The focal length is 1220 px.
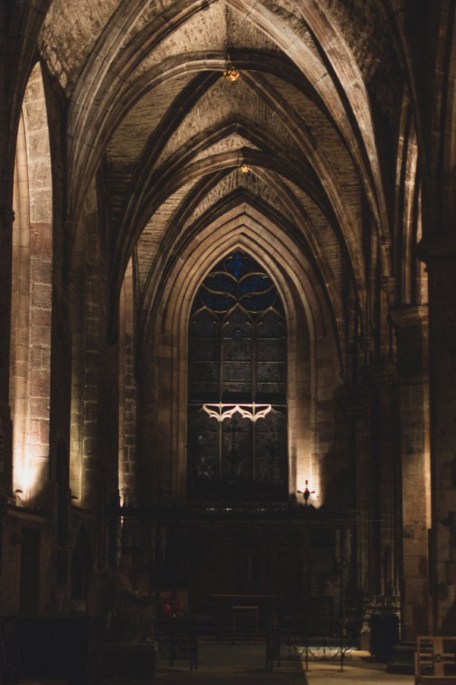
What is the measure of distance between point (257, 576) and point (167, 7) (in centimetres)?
1406

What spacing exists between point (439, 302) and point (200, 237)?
18.5 metres

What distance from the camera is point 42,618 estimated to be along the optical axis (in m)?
12.4

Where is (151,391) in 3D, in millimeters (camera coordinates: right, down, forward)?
(-1914, 1213, 30547)

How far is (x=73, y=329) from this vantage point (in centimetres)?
2218

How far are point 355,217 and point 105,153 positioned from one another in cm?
528

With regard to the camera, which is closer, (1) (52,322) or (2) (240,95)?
(1) (52,322)

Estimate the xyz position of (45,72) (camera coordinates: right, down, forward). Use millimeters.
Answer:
(-2689, -3988, 18139)

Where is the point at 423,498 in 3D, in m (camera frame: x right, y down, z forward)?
(2.78, 2.22, 17.30)

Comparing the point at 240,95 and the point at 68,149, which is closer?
the point at 68,149

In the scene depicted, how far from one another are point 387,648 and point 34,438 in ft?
22.8

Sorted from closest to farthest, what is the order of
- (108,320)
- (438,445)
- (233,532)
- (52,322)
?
(438,445) → (52,322) → (108,320) → (233,532)

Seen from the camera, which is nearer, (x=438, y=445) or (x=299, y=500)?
(x=438, y=445)

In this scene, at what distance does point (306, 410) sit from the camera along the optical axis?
30747 millimetres

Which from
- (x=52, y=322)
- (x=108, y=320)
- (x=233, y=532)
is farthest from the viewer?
(x=233, y=532)

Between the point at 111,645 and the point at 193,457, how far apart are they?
1511 centimetres

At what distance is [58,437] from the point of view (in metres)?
18.5

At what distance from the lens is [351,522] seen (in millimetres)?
24436

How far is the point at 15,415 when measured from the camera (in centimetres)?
1752

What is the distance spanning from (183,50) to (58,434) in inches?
316

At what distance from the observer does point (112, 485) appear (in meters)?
25.2

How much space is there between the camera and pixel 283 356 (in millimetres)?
31645

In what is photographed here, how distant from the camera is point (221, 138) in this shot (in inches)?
1056
